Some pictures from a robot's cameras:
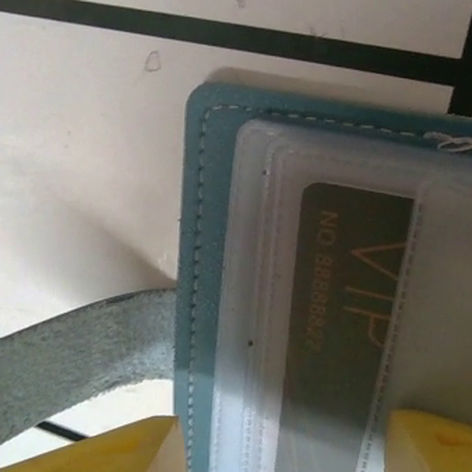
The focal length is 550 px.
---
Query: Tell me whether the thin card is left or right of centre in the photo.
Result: right
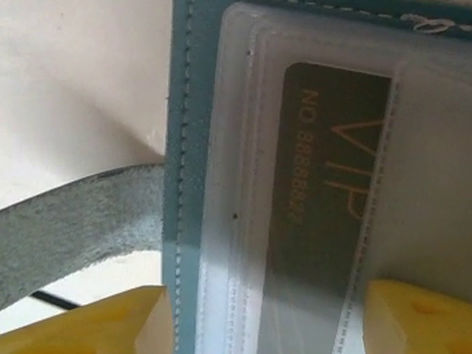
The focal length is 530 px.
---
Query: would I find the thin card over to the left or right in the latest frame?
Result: right
